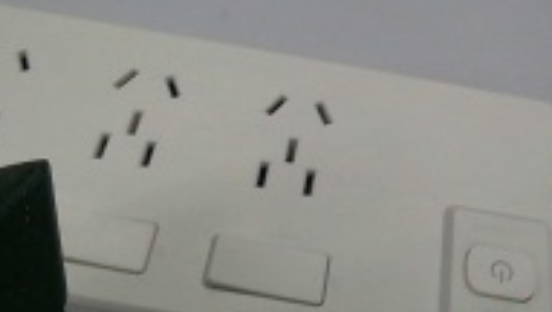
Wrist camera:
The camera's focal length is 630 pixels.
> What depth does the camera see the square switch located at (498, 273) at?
Approx. 154 millimetres
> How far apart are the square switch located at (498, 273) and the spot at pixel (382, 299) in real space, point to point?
Approx. 30 millimetres
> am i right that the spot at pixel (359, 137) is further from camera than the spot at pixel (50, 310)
Yes
